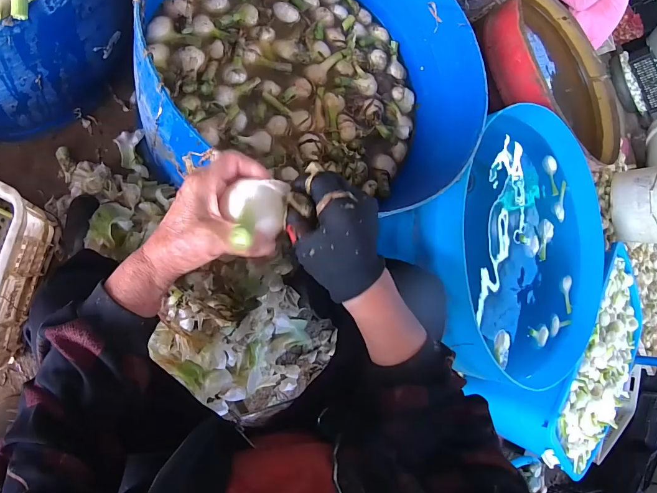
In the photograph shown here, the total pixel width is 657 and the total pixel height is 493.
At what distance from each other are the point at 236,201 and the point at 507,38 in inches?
34.51

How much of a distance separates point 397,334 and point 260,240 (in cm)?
14.8

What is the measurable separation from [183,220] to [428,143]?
0.58 meters

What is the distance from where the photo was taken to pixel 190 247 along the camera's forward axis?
28.6cm

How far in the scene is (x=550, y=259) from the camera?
80.3cm

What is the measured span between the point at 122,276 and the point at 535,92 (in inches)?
36.80

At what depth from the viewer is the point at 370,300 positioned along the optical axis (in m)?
0.33

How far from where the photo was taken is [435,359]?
344 mm

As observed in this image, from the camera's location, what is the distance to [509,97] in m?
0.84

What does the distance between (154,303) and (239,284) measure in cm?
30.7

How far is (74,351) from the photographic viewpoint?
24.7cm

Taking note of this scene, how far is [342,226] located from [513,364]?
0.64 m

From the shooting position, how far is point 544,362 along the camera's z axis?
2.551ft

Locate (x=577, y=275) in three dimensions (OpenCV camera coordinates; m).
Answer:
(0.680, 0.085, 0.880)

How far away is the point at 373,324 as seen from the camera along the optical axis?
0.34m

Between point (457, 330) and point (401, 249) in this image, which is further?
point (401, 249)

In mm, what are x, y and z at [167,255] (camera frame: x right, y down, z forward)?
(-128, 8, 287)

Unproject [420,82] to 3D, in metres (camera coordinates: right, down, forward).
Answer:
(0.211, -0.354, 0.770)

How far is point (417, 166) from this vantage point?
0.73m
